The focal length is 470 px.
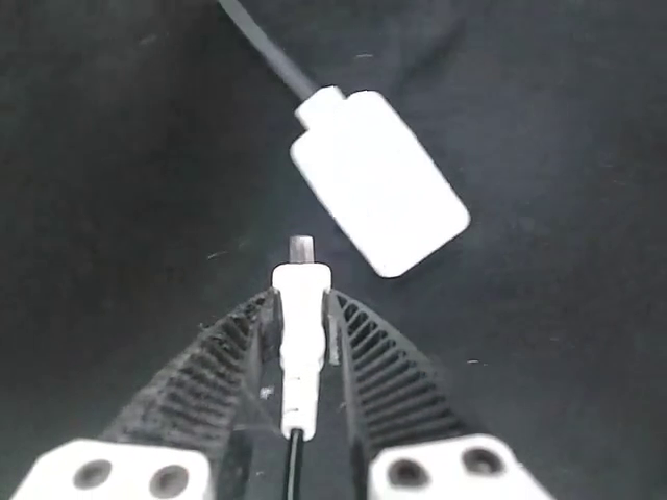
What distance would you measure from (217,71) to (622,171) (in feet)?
0.439

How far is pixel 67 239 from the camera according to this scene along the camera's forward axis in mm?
156

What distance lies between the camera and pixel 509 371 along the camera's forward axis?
0.169 m

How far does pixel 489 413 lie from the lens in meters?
0.172

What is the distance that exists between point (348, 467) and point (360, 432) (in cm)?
10.3

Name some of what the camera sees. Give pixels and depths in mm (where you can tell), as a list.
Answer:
- white two-prong plug [301, 327]: 122 mm
- black cord [260, 47]
- white outlet socket [380, 198]: 140 mm

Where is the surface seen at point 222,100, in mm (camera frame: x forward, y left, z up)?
(147, 33, 44)

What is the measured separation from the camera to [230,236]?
0.156 meters

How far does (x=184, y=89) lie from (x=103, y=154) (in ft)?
0.110

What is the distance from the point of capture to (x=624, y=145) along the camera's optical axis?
0.154 meters

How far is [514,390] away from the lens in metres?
0.170

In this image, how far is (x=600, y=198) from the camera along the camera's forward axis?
15.7 cm

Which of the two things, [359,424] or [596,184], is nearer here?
[359,424]

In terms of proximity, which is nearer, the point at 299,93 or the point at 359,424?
the point at 359,424

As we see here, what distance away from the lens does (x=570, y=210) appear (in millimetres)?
158

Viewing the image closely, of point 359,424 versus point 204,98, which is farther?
point 204,98

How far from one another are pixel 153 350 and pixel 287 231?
0.062 m

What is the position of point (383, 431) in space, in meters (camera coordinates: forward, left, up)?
(0.084, -0.010, -0.033)
